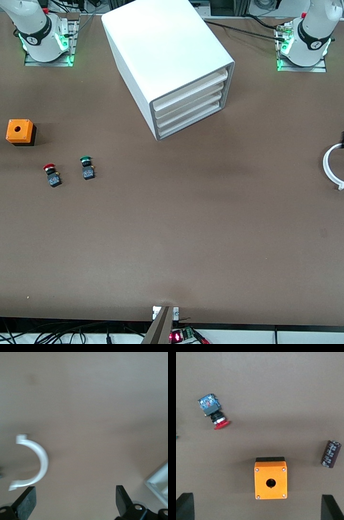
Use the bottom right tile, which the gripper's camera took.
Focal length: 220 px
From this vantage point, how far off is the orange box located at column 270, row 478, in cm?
About 48.7 centimeters
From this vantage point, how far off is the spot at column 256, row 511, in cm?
About 58.2 centimeters
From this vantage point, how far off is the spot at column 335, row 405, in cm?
About 50.2 centimeters
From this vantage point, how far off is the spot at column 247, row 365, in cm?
About 48.5 centimeters
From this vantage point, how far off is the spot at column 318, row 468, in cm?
About 54.5 centimeters
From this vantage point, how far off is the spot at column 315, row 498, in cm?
About 56.8 centimeters
